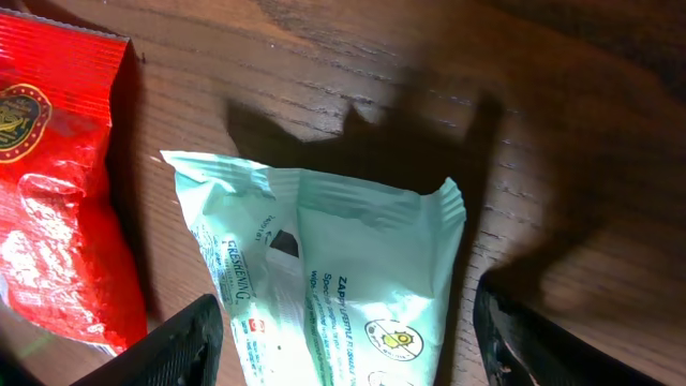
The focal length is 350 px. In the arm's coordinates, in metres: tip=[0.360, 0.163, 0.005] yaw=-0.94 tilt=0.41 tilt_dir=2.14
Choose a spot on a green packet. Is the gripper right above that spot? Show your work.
Green packet: at (329, 247)
Spot straight below the gripper: (339, 319)
Offset right in the picture ≈ -0.001 m
Offset up in the picture ≈ 0.023 m
Picture right, in the arm's axes = (cos(yaw), sin(yaw)) = (cos(-0.94), sin(-0.94)) = (0.590, -0.808)
Picture up, in the arm's axes = (-sin(yaw), cos(yaw)) = (0.808, 0.590)
Move = offset right · picture right + offset up · picture up = -0.001 · (0.590, -0.808) + 0.023 · (0.808, 0.590) = (0.018, 0.014) m
Goal = tip + move = (0.360, 0.163) + (0.018, 0.014) = (0.378, 0.177) m
Length of the move = √(0.018² + 0.014²) = 0.023 m
Lined up (within 0.02 m)? 0.023 ≥ 0.02, so no
